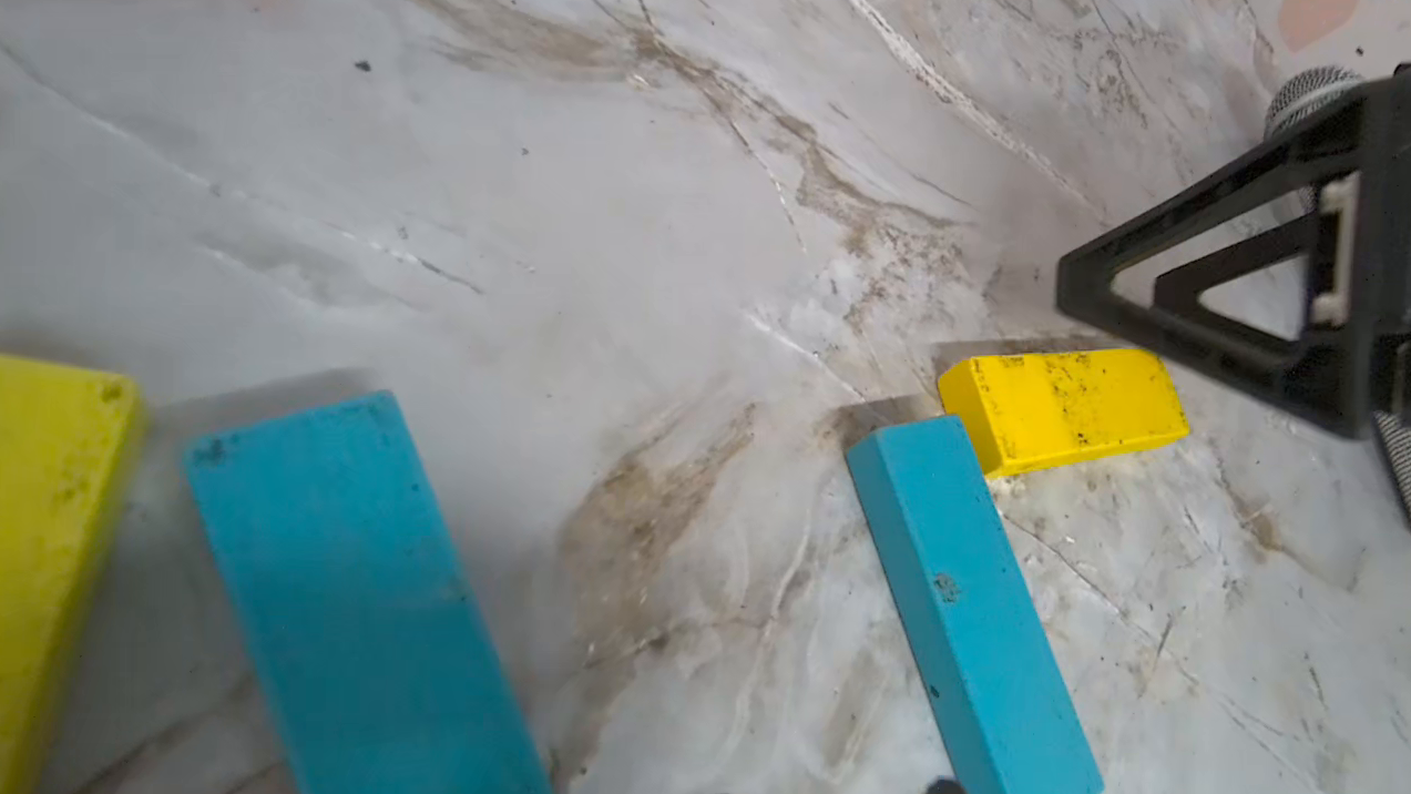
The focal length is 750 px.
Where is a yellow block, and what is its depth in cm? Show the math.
Position in the image: (1045, 409)
Edge pixels: (1053, 354), (1073, 462)
Size in the image = sqrt((1073 - 1053)^2 + (462 - 354)^2) = 110 px
True size ≈ 3.0 cm
Distance = focal length * true size / size in the image = 750 * 3.0 / 110 = 20.5 cm
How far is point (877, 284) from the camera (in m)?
0.212
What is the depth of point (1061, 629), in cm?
19.8
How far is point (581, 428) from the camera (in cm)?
15.3
